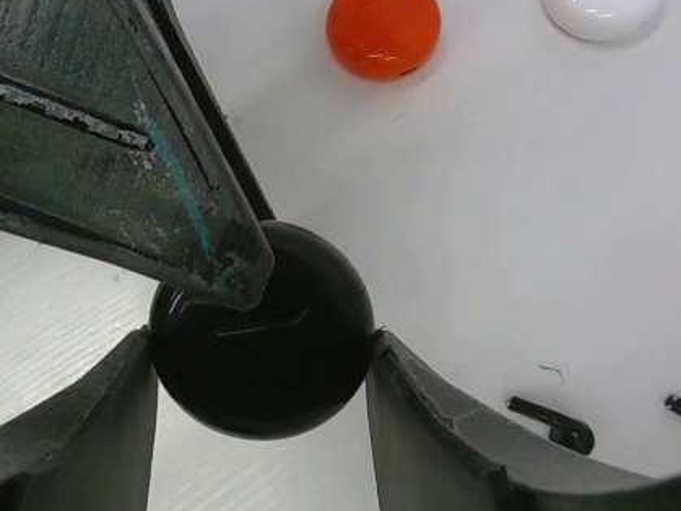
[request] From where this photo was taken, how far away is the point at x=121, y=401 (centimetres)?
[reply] 9.7cm.
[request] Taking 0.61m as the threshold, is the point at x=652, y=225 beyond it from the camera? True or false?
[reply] false
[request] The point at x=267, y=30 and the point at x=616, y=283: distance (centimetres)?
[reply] 18.6cm
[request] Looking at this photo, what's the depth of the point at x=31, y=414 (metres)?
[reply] Around 0.090m.
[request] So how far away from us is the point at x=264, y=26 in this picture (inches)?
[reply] Looks like 11.5in.
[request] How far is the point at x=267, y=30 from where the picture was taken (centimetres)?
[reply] The camera is 29.2cm from the point at x=267, y=30.
